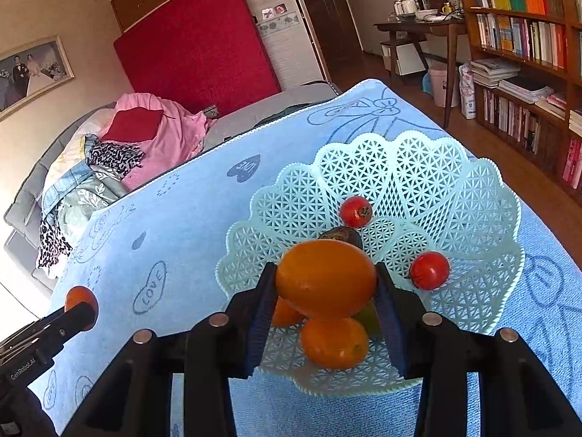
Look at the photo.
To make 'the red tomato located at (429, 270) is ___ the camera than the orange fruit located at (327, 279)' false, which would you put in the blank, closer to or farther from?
Closer to.

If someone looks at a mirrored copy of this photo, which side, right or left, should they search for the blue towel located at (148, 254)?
Right.

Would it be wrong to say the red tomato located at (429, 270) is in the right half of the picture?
No.

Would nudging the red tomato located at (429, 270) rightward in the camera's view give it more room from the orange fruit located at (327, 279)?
Yes.

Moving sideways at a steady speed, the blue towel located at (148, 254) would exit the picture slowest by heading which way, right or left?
Right.

